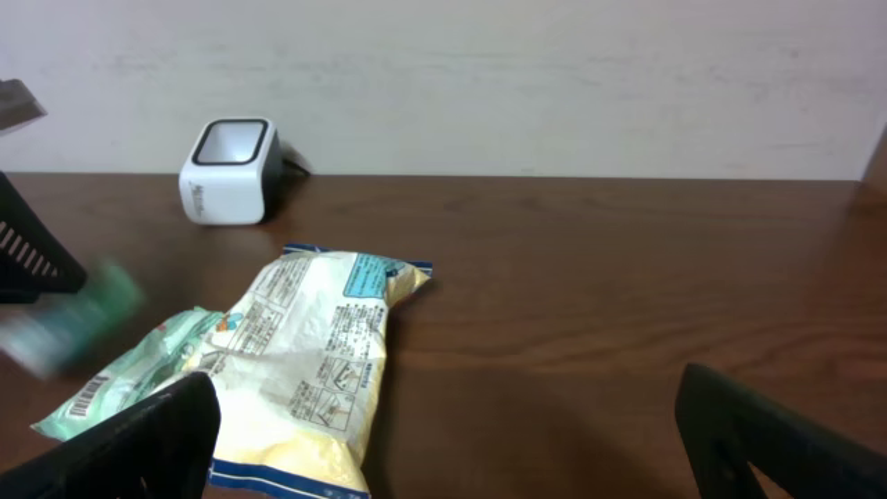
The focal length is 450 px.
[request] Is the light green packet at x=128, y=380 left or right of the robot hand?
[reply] Left.
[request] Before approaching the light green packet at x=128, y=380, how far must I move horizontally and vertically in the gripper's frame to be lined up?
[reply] Shift 18.0 centimetres left and 10.5 centimetres down.
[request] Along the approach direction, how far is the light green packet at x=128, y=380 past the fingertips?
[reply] The light green packet at x=128, y=380: 12.9 centimetres.
